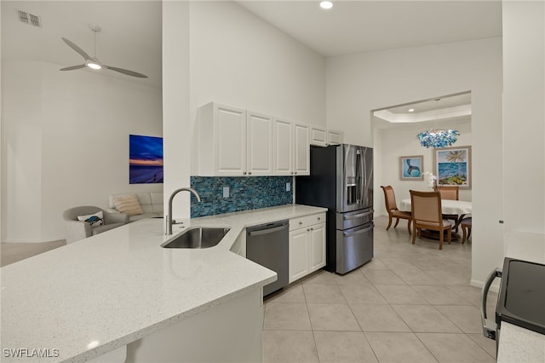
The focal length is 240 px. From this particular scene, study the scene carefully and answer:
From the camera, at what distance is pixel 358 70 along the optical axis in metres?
4.11

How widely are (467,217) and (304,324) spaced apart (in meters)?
4.90

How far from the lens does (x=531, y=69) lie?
5.53 feet

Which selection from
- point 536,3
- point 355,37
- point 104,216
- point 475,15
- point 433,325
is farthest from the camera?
point 104,216

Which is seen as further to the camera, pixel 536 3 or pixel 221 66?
pixel 221 66

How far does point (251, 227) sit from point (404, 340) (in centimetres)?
158

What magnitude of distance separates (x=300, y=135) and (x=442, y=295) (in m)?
2.52

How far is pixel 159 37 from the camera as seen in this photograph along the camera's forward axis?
12.4 ft

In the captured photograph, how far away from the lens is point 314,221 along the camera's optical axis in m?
3.13

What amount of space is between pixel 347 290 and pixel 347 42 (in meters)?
3.57

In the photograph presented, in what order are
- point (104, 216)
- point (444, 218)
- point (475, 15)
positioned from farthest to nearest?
point (444, 218)
point (104, 216)
point (475, 15)

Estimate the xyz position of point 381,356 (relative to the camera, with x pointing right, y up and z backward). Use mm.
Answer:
(805, -1288, -1788)

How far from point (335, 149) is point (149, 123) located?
15.3 ft

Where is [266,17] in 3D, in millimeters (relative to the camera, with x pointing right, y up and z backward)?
(-87, 2232, -3309)

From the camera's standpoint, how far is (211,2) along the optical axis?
2.79m

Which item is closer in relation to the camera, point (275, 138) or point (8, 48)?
point (275, 138)

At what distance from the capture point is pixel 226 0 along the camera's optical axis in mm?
2941

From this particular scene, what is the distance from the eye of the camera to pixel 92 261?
1222 millimetres

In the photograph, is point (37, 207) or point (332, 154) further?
point (37, 207)

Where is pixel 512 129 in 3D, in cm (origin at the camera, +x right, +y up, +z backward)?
(172, 37, -175)

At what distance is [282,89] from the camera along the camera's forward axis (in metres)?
3.71

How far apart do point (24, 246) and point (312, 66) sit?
5968 millimetres

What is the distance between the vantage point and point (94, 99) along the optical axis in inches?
199
